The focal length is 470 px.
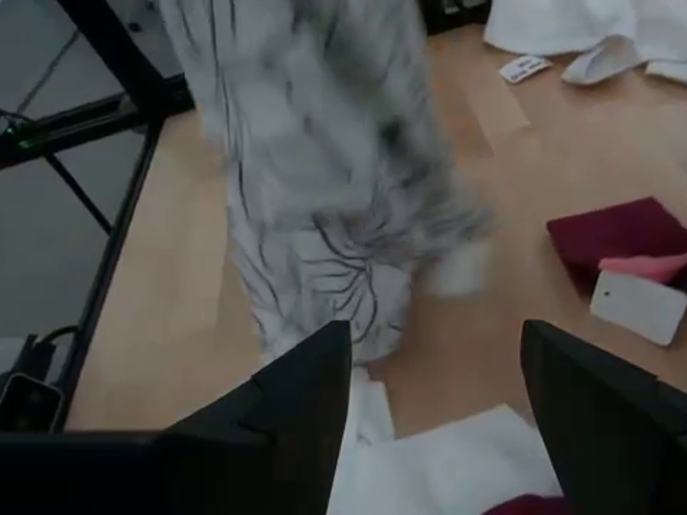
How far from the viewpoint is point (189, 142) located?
1.908 feet

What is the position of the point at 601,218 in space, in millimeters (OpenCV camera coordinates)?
(191, -29, 324)

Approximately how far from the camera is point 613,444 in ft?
0.214

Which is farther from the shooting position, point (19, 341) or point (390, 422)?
point (19, 341)

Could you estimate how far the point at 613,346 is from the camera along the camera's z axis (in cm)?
27.4

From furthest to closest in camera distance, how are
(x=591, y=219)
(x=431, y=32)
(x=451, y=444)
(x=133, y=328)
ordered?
(x=431, y=32) > (x=133, y=328) > (x=591, y=219) > (x=451, y=444)

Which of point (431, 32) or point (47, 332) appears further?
point (431, 32)

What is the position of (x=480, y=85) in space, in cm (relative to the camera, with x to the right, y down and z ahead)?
(14.5, -18.3, 47.9)

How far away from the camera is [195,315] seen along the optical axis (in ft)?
1.309

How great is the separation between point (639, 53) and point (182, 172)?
1.609 ft

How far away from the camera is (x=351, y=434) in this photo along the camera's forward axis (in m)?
0.288

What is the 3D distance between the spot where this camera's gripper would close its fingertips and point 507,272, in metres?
0.244

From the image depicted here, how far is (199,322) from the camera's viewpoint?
15.48 inches

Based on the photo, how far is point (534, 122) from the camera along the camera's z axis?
1.376 feet

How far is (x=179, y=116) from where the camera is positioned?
2.063ft

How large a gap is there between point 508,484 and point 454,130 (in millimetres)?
321

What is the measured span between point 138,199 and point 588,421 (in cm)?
54.3

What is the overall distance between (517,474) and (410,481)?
6.1 cm

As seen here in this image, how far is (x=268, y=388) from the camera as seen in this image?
7.2 cm

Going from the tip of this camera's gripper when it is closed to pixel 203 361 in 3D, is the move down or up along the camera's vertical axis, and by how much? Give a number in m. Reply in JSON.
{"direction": "down", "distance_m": 0.061}

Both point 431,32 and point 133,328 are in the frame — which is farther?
point 431,32

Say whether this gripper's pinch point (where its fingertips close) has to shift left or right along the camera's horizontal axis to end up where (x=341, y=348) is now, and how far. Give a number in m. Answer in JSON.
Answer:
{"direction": "left", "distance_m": 0.022}

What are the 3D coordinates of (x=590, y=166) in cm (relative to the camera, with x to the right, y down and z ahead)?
(20.5, -7.6, 36.6)

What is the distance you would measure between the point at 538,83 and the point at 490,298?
0.260 meters

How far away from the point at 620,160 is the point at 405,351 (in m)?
0.238

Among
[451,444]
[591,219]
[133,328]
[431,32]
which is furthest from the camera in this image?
[431,32]

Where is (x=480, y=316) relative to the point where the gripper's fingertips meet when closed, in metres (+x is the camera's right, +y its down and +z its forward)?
(0.074, 0.023, 0.209)
